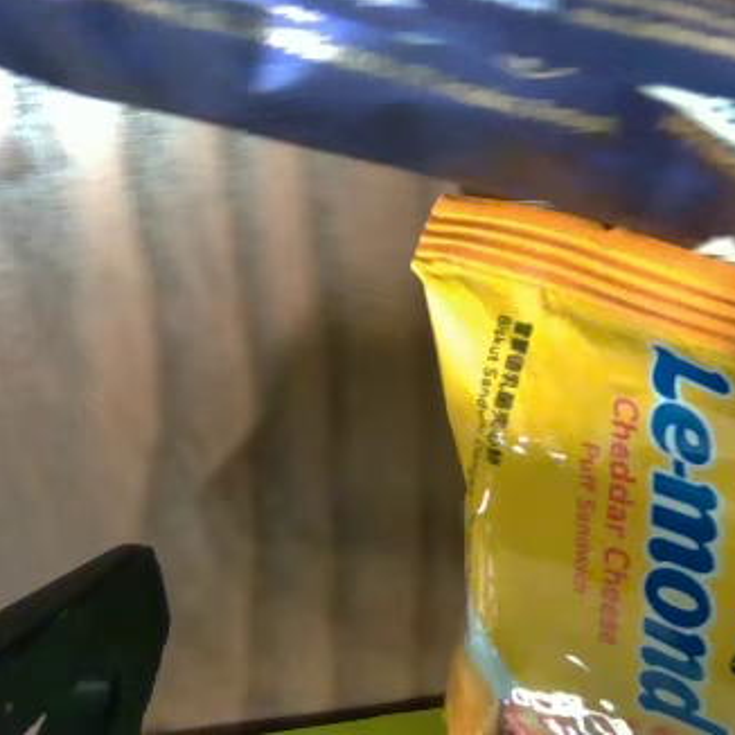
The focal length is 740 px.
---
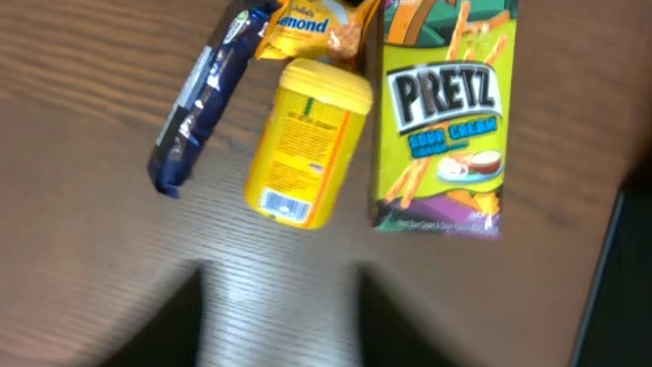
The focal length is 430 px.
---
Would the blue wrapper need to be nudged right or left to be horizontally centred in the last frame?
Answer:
right
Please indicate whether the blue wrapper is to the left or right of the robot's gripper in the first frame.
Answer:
right
